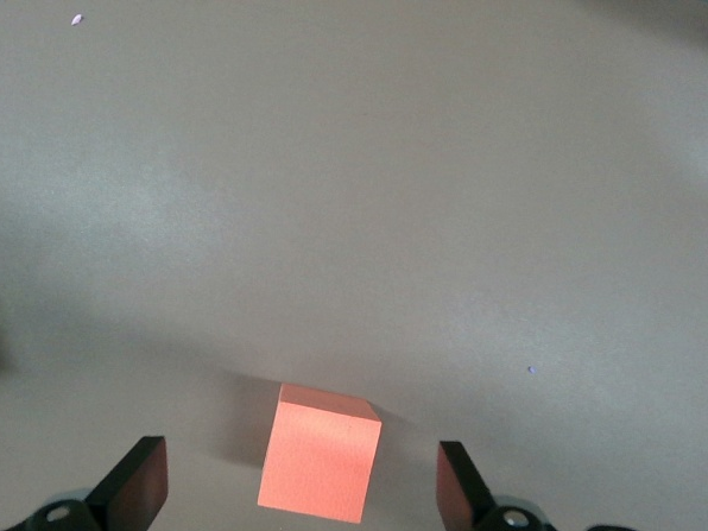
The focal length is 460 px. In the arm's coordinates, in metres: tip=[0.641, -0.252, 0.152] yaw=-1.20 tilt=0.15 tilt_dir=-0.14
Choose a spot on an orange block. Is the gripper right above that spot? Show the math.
Orange block: at (326, 432)
Where the gripper would land: (301, 409)
Gap right in the image ≈ 0.013 m
Gap up in the image ≈ -0.014 m
Image right, in the arm's axes = (cos(yaw), sin(yaw)) = (cos(-1.20), sin(-1.20)) = (0.362, -0.932)
Image up, in the arm's axes = (-sin(yaw), cos(yaw)) = (0.932, 0.362)
Move = gap right · image right + gap up · image up = 0.013 · (0.362, -0.932) + (-0.014) · (0.932, 0.362) = (-0.008, -0.017) m
Goal = tip + move = (0.641, -0.252) + (-0.008, -0.017) = (0.633, -0.269) m
Distance to move = √((-0.008)² + (-0.017)²) = 0.019 m
Lined up (within 0.02 m)? 0.019 < 0.02, so yes
